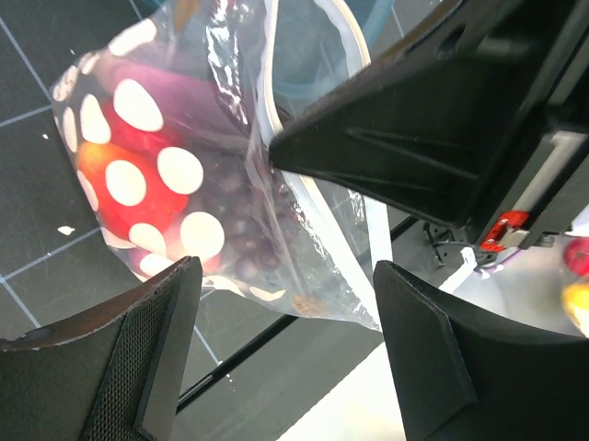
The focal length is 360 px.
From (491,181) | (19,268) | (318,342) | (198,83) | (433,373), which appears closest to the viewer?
(433,373)

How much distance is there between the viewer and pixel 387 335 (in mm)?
128

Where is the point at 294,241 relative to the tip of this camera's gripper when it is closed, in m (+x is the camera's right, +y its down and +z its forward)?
(0.003, -0.009, 0.033)

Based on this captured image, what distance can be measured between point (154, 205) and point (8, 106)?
181mm

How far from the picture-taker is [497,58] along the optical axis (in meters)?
0.095

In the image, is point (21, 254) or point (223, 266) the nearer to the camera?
point (223, 266)

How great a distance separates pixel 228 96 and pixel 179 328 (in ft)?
0.350

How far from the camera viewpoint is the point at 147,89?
19.0 centimetres

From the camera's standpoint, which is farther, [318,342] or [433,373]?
[318,342]

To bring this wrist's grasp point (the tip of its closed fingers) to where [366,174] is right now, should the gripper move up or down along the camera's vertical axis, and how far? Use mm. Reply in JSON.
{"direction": "up", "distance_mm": 37}

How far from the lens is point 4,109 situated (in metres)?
0.287

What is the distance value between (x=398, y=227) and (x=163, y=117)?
1.224 ft

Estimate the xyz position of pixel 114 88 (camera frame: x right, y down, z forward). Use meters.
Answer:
(-0.100, -0.075, 0.199)

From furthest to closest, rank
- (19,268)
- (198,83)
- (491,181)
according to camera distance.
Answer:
1. (19,268)
2. (198,83)
3. (491,181)

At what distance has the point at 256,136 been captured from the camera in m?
0.158

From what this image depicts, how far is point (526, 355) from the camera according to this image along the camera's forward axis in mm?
53

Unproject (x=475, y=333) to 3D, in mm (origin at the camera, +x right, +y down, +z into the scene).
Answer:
(34, 21, 68)

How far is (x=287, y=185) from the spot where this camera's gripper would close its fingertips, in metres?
0.037

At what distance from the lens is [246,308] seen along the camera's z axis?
1.276ft

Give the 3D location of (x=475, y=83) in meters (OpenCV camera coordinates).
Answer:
(0.054, -0.042, 0.108)

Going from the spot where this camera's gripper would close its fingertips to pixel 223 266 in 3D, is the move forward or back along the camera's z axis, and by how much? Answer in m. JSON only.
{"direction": "forward", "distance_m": 0.068}

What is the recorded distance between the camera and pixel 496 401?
0.208ft

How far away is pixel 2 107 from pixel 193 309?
27.7cm

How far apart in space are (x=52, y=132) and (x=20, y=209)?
0.070 m

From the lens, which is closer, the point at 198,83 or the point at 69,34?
the point at 198,83

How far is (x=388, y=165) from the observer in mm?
137

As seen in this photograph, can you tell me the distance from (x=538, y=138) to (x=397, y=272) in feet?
0.186
